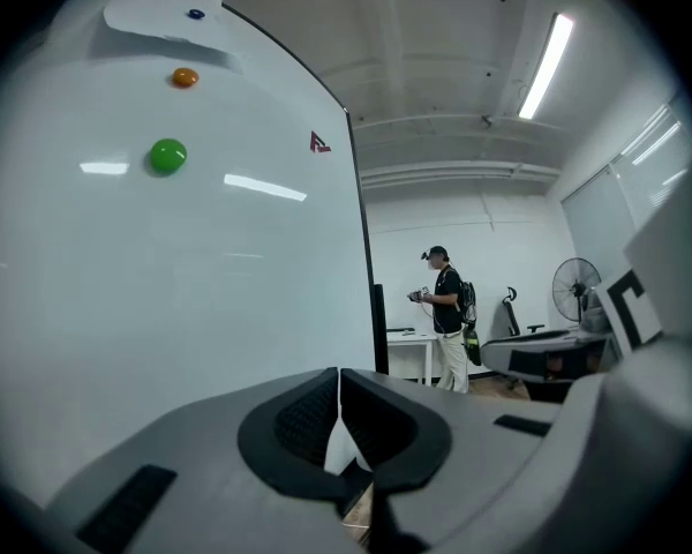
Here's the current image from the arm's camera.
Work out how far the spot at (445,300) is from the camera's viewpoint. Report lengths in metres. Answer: 1.566 m
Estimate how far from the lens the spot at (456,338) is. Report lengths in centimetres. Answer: 159.2 cm
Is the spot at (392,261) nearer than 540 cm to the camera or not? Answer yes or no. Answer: yes
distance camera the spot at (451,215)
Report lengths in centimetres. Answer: 235.5 cm
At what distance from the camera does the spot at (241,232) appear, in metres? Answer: 0.145 m
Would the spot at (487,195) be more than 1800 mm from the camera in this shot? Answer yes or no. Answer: yes
